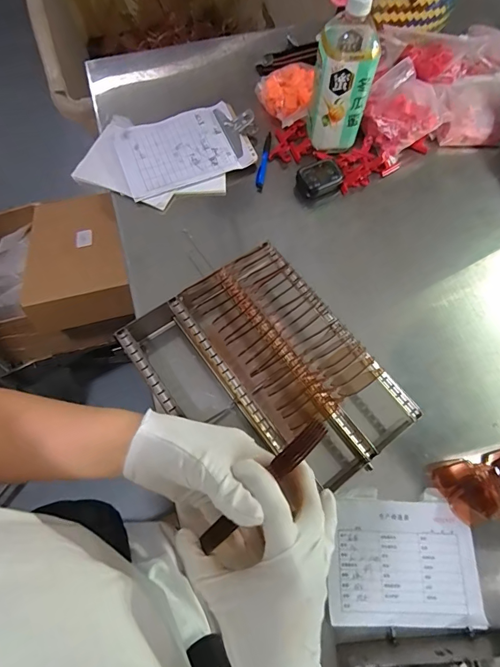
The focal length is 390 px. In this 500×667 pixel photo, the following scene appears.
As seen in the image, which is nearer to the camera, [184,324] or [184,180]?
[184,324]

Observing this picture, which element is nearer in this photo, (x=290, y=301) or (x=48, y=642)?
(x=48, y=642)

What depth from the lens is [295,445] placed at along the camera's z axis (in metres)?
0.313

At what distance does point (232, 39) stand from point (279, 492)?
88.8 centimetres

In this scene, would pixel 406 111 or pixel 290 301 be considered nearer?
pixel 290 301

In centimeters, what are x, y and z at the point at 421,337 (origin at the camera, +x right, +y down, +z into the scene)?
(25.0, 0.6, 57.0)

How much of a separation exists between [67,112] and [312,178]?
1.914ft

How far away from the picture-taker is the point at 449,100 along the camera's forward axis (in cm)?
69.3

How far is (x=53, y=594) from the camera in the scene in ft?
0.733

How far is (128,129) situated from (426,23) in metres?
0.561

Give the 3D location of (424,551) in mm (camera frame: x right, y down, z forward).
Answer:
(205, 256, 461)

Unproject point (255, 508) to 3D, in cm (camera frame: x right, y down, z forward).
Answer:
(0.4, 12.0, 27.2)

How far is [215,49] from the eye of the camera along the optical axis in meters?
0.806

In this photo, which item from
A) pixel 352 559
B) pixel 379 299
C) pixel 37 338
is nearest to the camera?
pixel 352 559

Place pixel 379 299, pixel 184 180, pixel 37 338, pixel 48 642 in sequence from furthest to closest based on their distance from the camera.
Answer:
pixel 37 338 > pixel 184 180 > pixel 379 299 > pixel 48 642

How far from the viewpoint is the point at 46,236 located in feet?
3.121

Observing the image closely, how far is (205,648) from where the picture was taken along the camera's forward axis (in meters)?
0.369

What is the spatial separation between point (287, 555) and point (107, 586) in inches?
4.64

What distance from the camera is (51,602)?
219 mm

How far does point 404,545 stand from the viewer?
462 mm

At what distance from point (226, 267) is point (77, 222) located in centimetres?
59.6

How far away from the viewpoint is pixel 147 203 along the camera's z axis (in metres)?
0.642

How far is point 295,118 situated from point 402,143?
190 mm
